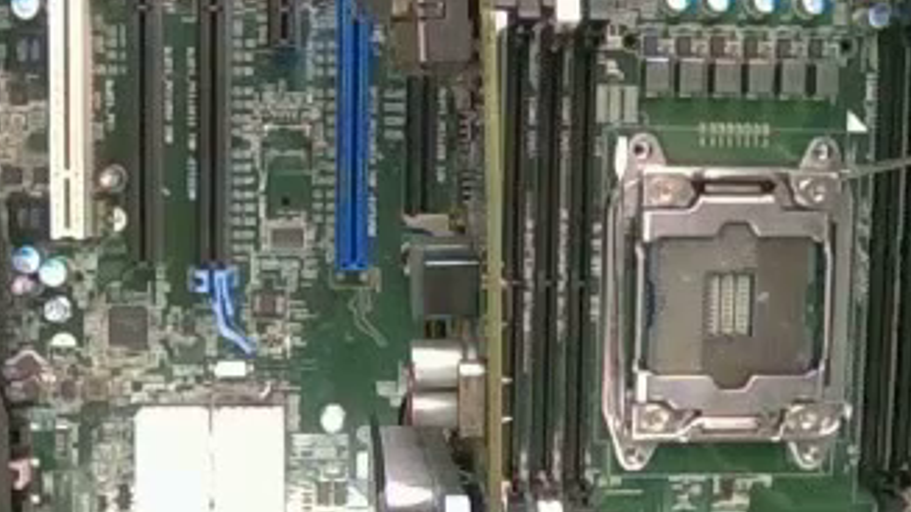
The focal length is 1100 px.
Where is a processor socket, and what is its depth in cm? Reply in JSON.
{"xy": [728, 260], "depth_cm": 33.3}
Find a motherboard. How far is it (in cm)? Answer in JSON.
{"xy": [759, 26], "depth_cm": 33.0}
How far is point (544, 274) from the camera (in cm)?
33.1
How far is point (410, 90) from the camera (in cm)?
32.4
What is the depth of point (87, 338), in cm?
32.9
